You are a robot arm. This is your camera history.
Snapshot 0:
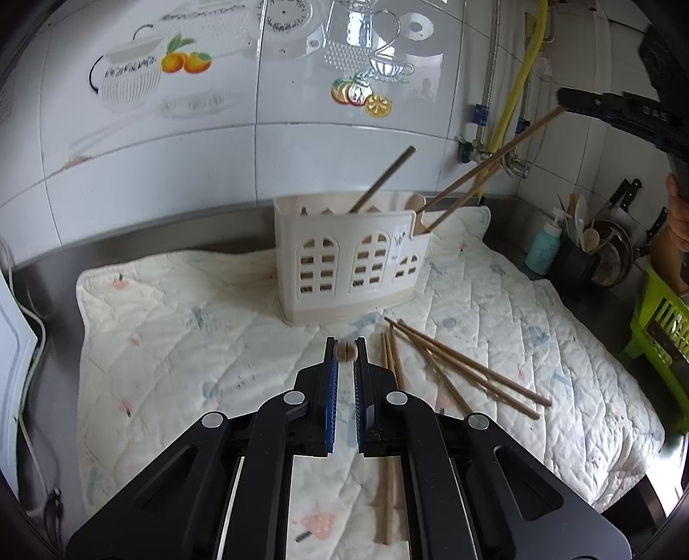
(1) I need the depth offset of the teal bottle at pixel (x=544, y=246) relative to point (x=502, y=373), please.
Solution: Approximately 0.199m
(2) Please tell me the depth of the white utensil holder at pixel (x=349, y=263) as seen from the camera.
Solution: Approximately 0.291m
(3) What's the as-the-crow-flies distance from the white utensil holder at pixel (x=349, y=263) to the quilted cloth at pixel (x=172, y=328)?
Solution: Approximately 0.237m
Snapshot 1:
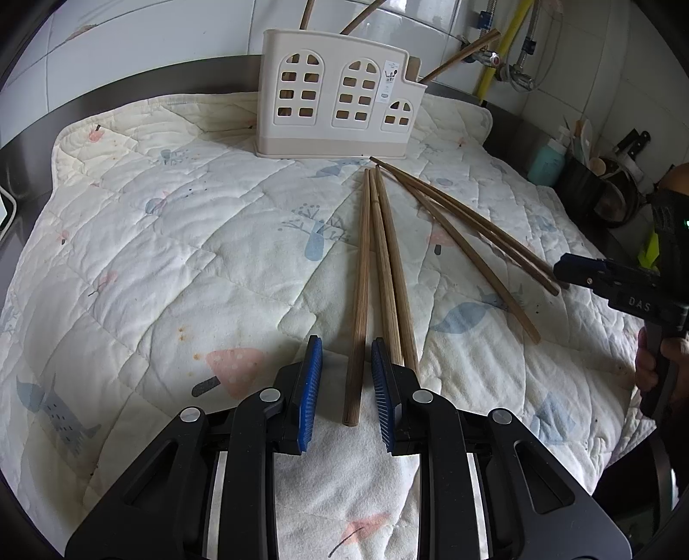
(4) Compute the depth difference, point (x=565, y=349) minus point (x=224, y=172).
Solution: Approximately -0.072m
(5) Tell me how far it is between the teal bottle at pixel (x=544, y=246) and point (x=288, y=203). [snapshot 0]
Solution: Approximately 0.546m
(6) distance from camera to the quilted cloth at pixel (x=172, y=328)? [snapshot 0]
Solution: Approximately 0.280m
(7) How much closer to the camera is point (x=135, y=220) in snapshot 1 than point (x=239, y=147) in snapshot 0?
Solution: 0.129m
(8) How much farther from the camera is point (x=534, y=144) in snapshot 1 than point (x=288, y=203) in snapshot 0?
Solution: 0.199m
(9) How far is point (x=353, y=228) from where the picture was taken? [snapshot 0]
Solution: Approximately 0.264m
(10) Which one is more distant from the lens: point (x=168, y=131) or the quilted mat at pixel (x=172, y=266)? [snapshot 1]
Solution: Point (x=168, y=131)
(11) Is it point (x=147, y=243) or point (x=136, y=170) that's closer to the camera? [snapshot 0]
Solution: Point (x=136, y=170)
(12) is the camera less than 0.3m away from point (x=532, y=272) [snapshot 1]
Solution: Yes
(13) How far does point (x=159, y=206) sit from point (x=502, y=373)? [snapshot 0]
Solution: Approximately 0.492m
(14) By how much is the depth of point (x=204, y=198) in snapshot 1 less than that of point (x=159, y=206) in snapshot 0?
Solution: 0.090m
